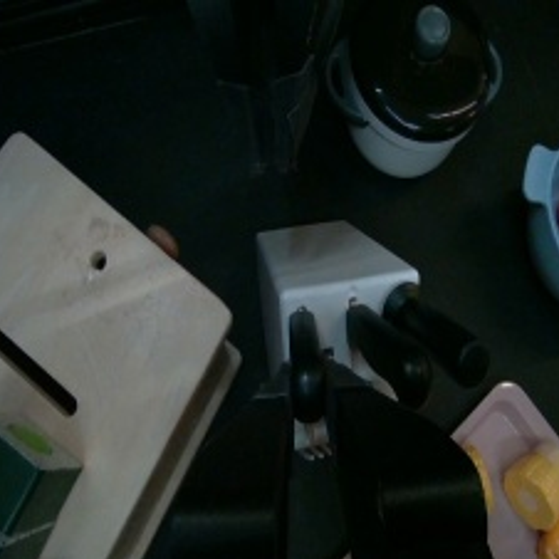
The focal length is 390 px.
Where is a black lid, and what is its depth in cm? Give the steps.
Position in the image: (416, 102)
Endpoints: (354, 70), (490, 70)
Apparent span = 490 - 354 = 136 px
Physical span ≈ 10.9 cm
Depth = focal length × physical span / apparent span = 390 × 10.9 / 136 = 31.3 cm
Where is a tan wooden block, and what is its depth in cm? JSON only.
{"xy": [95, 349], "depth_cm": 19.3}
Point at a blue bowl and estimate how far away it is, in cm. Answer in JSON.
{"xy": [557, 253], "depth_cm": 29.2}
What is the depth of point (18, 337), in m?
0.190
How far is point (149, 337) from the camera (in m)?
0.197
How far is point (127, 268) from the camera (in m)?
0.202
